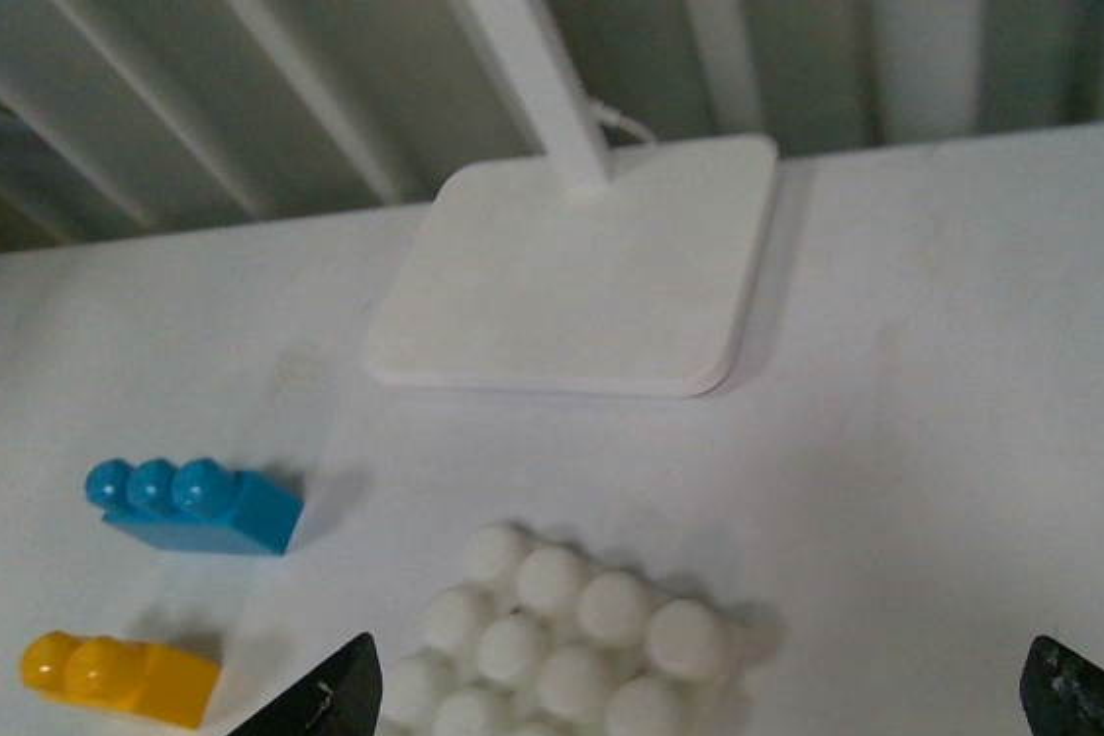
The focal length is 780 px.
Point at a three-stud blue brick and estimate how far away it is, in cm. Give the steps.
Pixel: (199, 509)
Endpoints: (88, 499), (300, 509)
Size in pixels = sqrt((300 - 88)^2 + (509 - 499)^2) = 212 px
Real size: about 10.8 cm
Depth = focal length * real size / size in pixels = 780 * 10.8 / 212 = 39.7 cm
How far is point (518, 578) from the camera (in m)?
0.332
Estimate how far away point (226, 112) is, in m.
0.570
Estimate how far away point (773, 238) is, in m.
0.422
